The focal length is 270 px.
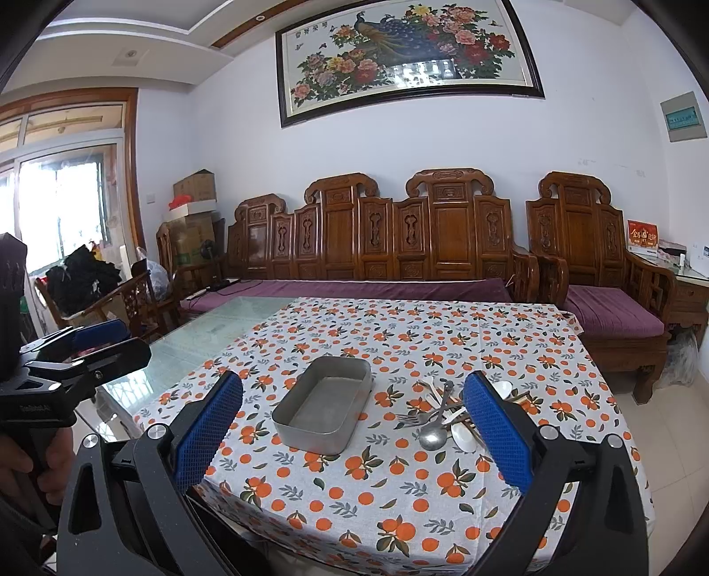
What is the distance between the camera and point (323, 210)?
5.799 ft

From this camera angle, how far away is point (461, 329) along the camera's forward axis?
2.336 ft

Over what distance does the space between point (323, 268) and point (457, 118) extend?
1.315 meters

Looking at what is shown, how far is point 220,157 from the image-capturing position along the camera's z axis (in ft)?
6.629

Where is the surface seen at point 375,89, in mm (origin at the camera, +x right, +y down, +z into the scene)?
(147, -1355, 1379)

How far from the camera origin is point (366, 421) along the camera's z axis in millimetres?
444

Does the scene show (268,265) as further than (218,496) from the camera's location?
Yes

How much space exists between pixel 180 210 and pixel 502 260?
2.350m

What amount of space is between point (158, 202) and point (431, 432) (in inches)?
105.81

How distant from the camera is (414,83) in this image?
50.40 inches

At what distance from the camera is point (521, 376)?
479 mm

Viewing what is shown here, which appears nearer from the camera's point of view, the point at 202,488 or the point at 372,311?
the point at 202,488

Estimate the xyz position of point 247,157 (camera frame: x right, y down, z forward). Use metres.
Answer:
(-0.878, -1.170, 1.920)

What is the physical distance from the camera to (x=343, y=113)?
1530 millimetres

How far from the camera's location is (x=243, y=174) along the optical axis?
1988mm

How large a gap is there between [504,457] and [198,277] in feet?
7.346

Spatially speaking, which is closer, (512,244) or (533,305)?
(533,305)
